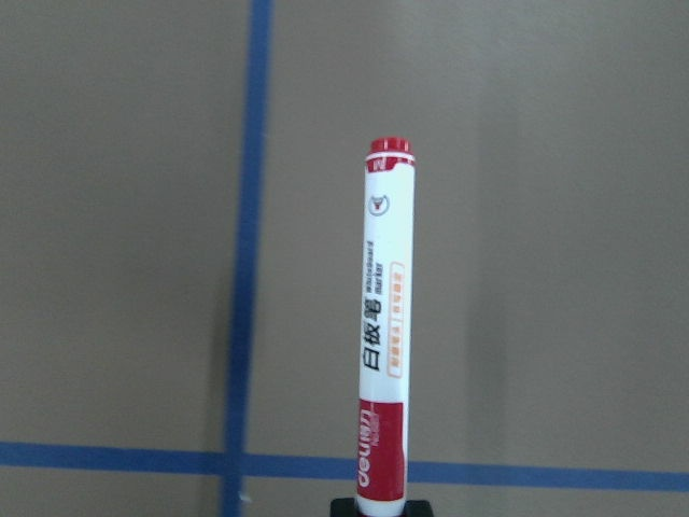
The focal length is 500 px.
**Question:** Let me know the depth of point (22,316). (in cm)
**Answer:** That's 21.2 cm.

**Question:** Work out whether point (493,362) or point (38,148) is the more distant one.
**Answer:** Point (493,362), I'd say.

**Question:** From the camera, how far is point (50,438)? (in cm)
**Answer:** Depth: 21.4 cm.

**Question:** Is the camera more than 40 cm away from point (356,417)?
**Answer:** no

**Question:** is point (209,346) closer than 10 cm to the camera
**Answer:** no

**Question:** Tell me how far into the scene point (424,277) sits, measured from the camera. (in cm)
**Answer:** Roughly 24.1 cm.

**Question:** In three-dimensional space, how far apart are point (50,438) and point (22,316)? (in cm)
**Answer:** Looks like 5.4 cm.

